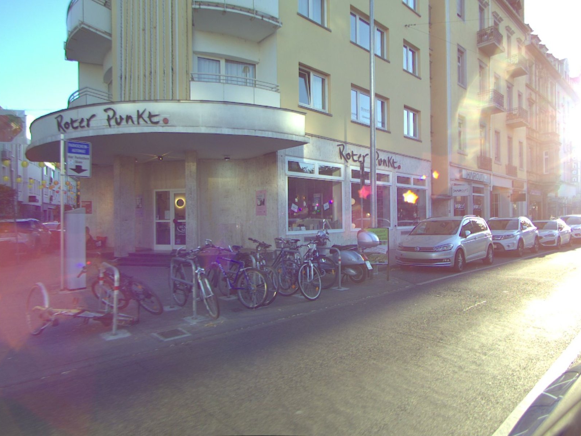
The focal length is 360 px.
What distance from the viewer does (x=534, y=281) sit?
28.5ft

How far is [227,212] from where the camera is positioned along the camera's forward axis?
1302 centimetres

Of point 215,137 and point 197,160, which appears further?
point 197,160

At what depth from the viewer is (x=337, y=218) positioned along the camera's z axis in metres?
14.7

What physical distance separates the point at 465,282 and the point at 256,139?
640 cm

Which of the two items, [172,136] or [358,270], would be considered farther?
[172,136]

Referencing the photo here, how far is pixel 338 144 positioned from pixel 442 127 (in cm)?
1036

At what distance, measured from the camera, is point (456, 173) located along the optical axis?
2196 centimetres

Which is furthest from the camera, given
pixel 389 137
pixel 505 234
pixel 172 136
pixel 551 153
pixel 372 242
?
pixel 551 153

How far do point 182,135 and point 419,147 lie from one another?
13.2 m

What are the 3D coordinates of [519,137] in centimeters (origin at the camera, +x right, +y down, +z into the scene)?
(1857, -627, 3074)

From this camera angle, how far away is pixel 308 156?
42.6 ft

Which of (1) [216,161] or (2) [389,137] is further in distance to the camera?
(2) [389,137]

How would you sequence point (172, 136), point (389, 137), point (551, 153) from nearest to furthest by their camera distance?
point (172, 136), point (389, 137), point (551, 153)

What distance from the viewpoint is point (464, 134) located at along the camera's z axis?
23.4m

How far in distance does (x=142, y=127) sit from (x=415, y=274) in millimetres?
8147

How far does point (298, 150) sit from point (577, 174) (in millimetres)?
45676

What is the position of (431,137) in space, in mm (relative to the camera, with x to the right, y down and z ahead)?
(8254, -4517, 21776)

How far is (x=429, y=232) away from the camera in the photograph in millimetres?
11581

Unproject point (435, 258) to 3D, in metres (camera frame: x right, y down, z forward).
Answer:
(4.09, 1.11, 10.54)

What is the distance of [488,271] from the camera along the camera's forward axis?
10.5 metres

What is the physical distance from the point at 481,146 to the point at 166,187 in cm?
2108

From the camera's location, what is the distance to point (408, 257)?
36.3 feet
